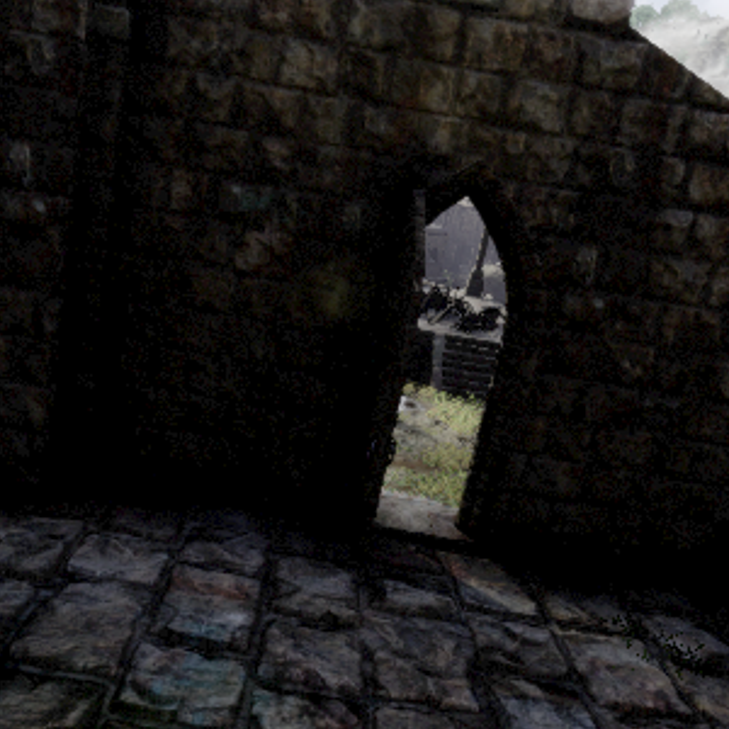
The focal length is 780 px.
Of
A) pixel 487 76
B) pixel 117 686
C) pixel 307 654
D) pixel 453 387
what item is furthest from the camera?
pixel 453 387

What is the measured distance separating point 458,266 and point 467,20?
2094 inches

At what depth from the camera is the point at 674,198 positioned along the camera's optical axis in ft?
27.1

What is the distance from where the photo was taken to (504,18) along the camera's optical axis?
307 inches

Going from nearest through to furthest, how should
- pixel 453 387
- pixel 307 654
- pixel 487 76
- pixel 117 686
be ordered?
1. pixel 117 686
2. pixel 307 654
3. pixel 487 76
4. pixel 453 387

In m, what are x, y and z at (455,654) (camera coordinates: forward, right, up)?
(6.88, 0.78, -2.58)

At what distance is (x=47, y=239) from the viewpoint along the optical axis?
293 inches

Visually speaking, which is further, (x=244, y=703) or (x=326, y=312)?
(x=326, y=312)

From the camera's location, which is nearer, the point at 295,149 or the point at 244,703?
the point at 244,703

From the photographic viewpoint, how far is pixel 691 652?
25.6ft

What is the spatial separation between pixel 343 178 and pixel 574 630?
16.7ft

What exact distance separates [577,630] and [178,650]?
3.99 meters

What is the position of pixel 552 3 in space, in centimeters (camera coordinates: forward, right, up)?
(779, 174, 342)

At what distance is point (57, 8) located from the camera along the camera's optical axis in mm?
7151

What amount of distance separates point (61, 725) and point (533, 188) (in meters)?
6.47

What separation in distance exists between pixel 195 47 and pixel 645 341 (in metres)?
5.54

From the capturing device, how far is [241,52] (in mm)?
7756

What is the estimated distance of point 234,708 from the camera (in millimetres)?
5514

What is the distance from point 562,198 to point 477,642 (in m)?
4.48

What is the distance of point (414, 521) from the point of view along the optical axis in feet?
30.6

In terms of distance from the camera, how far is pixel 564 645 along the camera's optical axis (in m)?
7.45

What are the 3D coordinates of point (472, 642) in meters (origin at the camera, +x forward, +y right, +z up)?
(7.14, 0.96, -2.56)

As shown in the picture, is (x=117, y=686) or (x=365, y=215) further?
(x=365, y=215)
